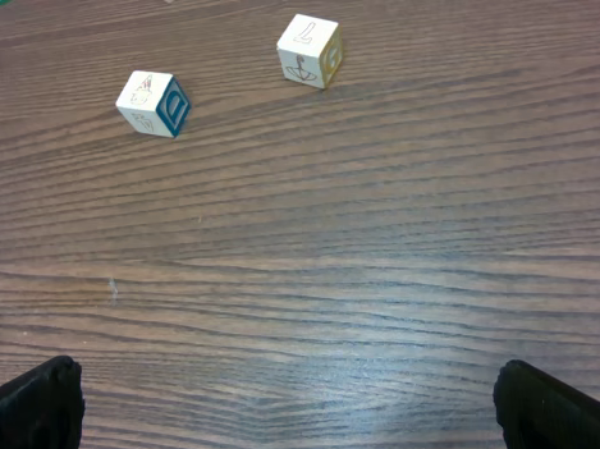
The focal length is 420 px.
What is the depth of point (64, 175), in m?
0.287
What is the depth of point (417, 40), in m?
0.279
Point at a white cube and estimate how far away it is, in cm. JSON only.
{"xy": [308, 46], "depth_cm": 25.3}
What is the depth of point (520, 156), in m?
0.230
